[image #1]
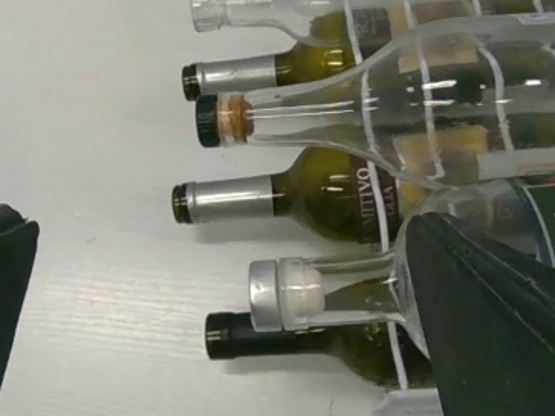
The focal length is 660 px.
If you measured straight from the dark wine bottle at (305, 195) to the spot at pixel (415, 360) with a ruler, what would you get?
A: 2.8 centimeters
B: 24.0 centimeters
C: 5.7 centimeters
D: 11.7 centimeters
D: 11.7 centimeters
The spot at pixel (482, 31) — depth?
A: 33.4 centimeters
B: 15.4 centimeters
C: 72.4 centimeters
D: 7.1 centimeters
A: 33.4 centimeters
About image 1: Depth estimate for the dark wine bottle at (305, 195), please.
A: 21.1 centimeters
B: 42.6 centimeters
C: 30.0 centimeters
B: 42.6 centimeters
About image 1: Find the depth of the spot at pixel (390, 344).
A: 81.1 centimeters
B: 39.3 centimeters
B: 39.3 centimeters
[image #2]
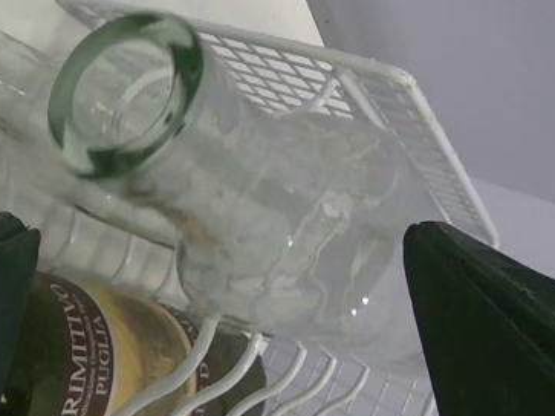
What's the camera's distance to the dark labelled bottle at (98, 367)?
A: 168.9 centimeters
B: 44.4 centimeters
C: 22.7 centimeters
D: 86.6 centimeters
C: 22.7 centimeters
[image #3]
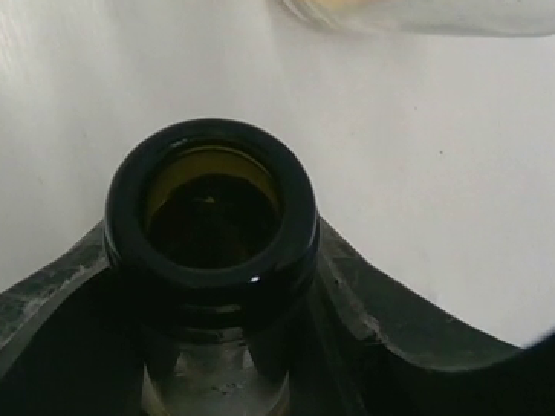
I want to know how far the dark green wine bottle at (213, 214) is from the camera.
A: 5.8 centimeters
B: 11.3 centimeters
B: 11.3 centimeters
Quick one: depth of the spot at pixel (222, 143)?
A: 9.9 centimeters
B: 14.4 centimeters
A: 9.9 centimeters
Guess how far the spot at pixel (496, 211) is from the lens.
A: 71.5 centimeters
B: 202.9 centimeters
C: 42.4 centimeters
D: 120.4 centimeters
C: 42.4 centimeters
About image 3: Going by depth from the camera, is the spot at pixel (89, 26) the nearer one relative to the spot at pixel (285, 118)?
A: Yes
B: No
A: Yes
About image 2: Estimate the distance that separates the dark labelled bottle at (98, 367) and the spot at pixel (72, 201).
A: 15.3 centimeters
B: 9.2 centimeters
B: 9.2 centimeters
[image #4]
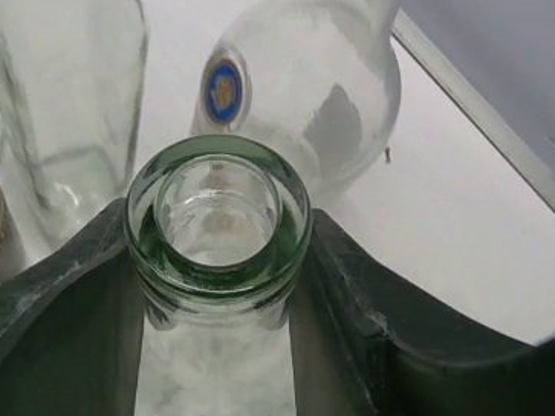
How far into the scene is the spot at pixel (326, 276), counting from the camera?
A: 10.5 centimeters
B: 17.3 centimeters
A: 10.5 centimeters
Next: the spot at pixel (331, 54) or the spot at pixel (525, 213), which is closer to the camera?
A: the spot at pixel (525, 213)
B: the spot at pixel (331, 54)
B: the spot at pixel (331, 54)
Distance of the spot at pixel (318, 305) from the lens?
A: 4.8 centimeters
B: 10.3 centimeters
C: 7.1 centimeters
B: 10.3 centimeters
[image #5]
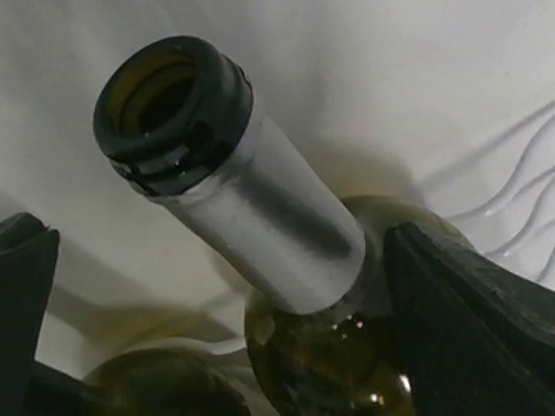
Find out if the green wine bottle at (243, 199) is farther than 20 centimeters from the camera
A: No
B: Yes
A: No
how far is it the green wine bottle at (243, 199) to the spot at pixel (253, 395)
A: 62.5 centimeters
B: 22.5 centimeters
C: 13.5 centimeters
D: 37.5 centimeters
C: 13.5 centimeters
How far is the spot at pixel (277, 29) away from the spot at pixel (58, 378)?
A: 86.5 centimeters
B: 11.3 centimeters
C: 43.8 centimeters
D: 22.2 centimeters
B: 11.3 centimeters
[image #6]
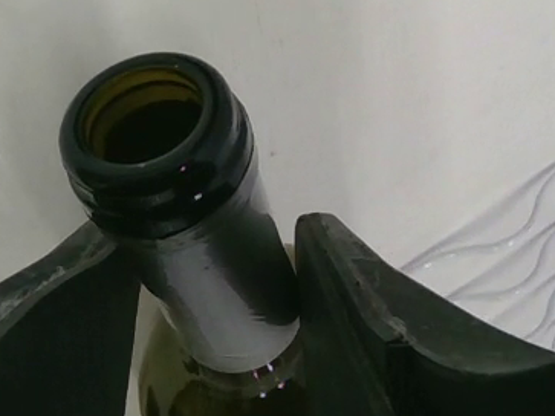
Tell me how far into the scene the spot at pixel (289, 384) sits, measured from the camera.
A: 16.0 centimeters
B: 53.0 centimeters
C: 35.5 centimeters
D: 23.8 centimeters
A: 16.0 centimeters
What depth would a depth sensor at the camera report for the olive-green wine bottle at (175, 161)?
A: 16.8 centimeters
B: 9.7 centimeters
B: 9.7 centimeters
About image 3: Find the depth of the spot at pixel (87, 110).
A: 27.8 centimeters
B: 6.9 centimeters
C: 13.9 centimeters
A: 27.8 centimeters
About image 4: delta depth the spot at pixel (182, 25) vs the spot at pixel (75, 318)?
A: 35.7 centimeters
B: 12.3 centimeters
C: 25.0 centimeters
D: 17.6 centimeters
A: 35.7 centimeters
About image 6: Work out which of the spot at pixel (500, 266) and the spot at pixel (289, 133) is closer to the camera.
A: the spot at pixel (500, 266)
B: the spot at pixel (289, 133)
B: the spot at pixel (289, 133)
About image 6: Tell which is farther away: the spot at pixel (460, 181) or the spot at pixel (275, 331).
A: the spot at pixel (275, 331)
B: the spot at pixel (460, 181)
B: the spot at pixel (460, 181)
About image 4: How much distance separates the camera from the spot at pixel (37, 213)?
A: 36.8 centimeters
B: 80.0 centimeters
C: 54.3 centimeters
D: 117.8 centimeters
A: 36.8 centimeters
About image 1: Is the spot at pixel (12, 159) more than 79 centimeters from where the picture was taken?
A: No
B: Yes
A: No
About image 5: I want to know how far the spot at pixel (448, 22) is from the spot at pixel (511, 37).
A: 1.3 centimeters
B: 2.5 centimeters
B: 2.5 centimeters
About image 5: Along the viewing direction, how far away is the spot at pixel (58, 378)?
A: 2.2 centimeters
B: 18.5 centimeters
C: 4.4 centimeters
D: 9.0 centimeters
B: 18.5 centimeters
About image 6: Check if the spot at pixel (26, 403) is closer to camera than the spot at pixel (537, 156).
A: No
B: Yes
B: Yes
